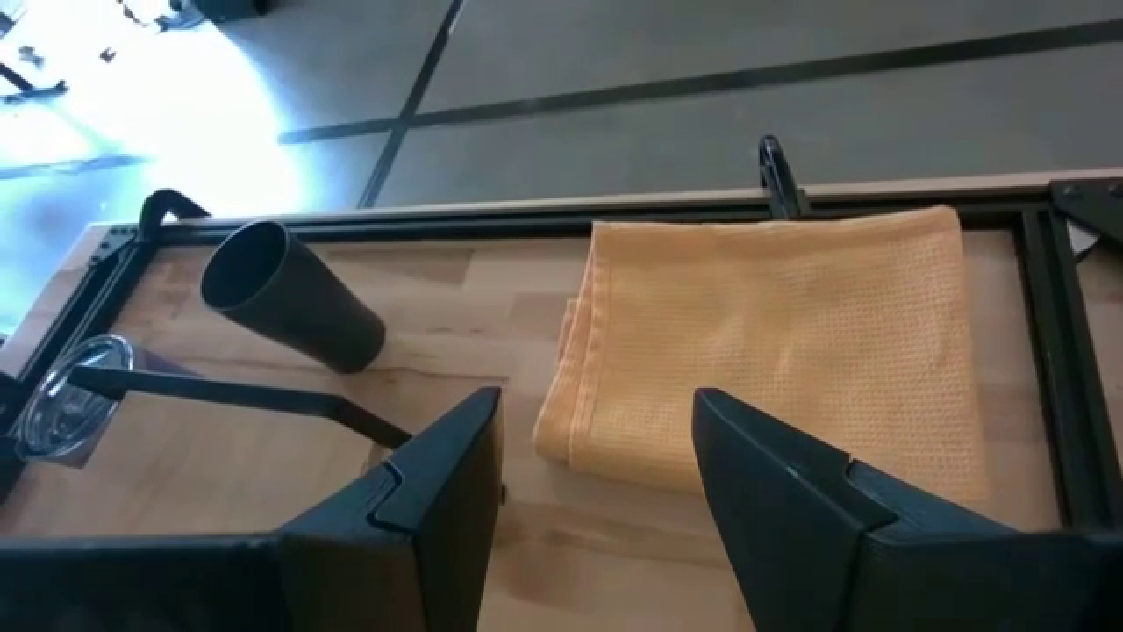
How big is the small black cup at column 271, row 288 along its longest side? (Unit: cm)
14.1 centimeters
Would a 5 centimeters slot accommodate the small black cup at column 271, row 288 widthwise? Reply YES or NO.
NO
